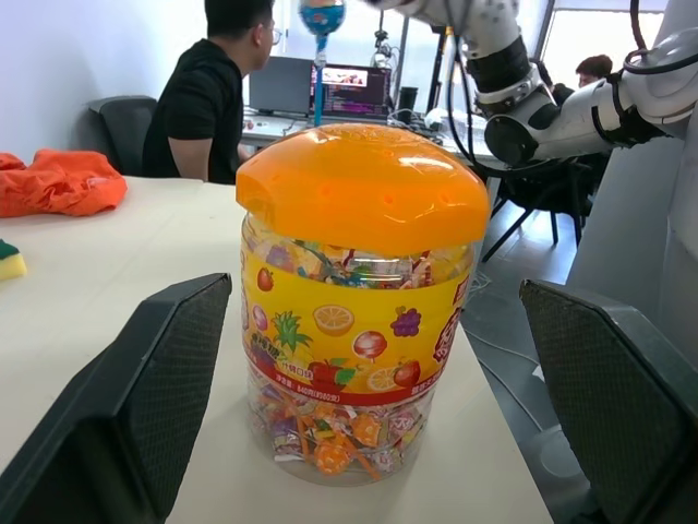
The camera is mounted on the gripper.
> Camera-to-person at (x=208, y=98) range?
around 92.1 cm
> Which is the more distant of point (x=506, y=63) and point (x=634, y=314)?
point (x=506, y=63)
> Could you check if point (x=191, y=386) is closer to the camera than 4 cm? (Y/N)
N
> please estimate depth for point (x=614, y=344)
around 6.8 cm
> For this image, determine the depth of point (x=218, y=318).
around 9.3 cm
